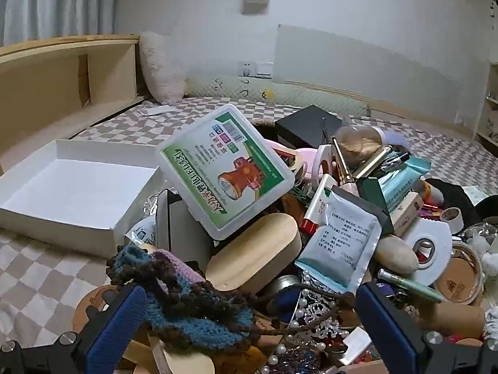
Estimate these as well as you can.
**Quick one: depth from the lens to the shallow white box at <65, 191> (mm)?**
It's roughly 368 mm from the lens.

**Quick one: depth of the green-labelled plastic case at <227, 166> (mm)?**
It's roughly 204 mm from the lens.

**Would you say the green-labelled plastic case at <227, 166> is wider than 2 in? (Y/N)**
Y.

